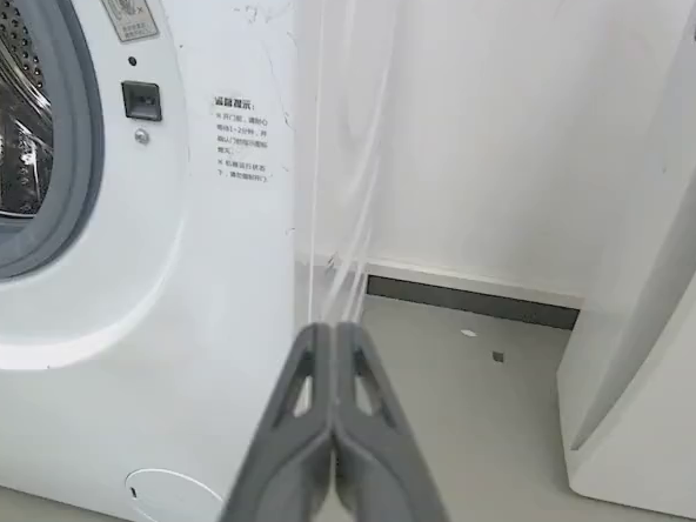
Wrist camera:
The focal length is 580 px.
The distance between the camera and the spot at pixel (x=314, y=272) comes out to 44.1 cm.
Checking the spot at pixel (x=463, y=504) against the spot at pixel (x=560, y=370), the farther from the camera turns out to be the spot at pixel (x=560, y=370).
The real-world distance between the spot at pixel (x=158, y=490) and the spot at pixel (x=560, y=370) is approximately 55.0 cm.
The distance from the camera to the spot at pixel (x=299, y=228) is 36.8 cm.
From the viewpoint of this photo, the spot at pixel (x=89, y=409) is 49.3 cm away.
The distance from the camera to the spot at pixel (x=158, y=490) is 54.5 cm.
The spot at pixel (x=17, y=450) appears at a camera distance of 56.4 cm.
